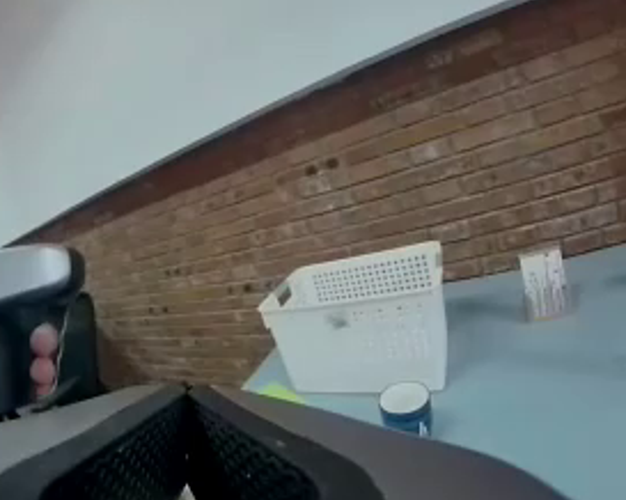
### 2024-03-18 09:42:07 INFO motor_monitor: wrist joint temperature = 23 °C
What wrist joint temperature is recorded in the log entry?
The recorded wrist joint temperature is 23 °C.

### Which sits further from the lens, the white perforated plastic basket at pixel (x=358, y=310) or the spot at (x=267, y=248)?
The spot at (x=267, y=248)

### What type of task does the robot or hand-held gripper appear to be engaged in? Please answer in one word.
Manipulation

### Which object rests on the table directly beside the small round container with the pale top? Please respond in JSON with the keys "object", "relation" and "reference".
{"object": "white plastic basket", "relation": "next to", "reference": "small round container with the pale top"}

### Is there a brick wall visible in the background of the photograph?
Yes, a brick wall is visible in the background.

